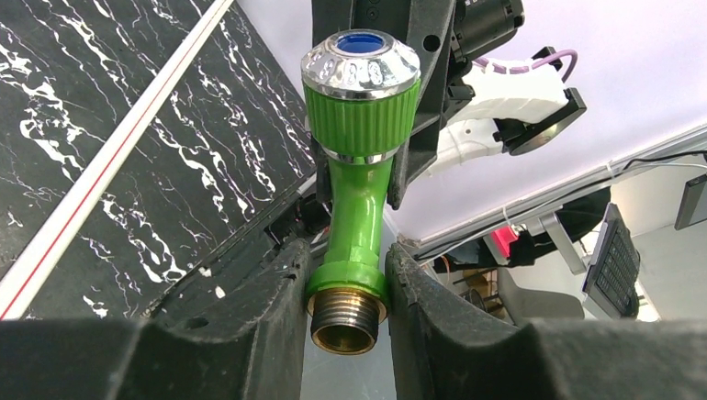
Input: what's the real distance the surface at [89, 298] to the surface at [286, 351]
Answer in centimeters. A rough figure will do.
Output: Between the surface at [89, 298] and the surface at [286, 351], the distance is 36 cm.
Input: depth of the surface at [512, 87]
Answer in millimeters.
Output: From where the picture was taken, the surface at [512, 87] is about 410 mm away.
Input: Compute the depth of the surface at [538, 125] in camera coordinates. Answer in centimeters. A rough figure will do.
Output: The surface at [538, 125] lies at roughly 50 cm from the camera.
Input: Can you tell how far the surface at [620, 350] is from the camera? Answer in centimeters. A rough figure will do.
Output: Relative to the camera, the surface at [620, 350] sits at a depth of 3 cm.
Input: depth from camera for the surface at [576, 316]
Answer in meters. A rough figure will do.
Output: From where the picture was taken, the surface at [576, 316] is about 2.88 m away.
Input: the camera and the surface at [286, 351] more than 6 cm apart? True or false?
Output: true
